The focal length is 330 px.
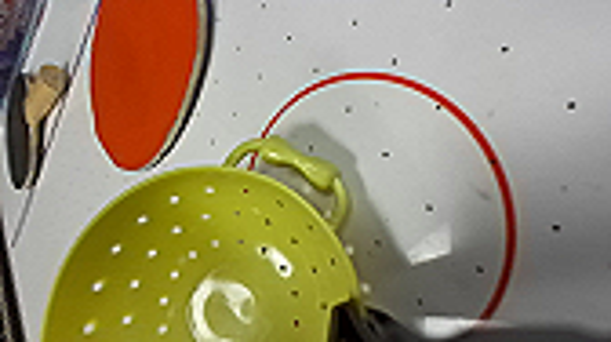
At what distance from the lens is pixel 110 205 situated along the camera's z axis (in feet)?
0.470

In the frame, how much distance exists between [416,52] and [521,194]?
0.061m

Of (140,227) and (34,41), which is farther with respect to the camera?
(34,41)

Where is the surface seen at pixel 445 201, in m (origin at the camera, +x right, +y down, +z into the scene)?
(0.050, 0.011, 0.117)

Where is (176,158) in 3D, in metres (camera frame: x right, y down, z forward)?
(-0.088, -0.009, 0.226)

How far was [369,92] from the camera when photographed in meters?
0.135

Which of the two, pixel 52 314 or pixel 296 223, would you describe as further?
pixel 52 314

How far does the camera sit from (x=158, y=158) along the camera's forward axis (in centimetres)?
23.1

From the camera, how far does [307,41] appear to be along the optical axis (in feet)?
0.506

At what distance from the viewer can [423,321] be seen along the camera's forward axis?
0.123 meters

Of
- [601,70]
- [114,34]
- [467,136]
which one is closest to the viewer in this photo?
[601,70]

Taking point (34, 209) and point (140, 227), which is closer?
point (140, 227)

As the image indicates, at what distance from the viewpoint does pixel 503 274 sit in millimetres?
107

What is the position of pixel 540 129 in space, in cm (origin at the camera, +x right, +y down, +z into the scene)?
(7.1, -1.3, 9.9)

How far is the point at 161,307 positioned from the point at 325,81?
12.9 cm

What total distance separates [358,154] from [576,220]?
7.5 cm

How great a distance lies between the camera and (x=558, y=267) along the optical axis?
0.320 feet

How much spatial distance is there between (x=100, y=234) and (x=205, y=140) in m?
0.081

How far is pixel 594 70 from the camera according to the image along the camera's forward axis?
91 millimetres

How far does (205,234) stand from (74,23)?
0.326 m

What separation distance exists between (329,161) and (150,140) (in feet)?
0.479

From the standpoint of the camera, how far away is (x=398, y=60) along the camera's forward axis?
0.416 ft

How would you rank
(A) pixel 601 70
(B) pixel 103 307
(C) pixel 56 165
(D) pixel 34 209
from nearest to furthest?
(A) pixel 601 70 → (B) pixel 103 307 → (C) pixel 56 165 → (D) pixel 34 209
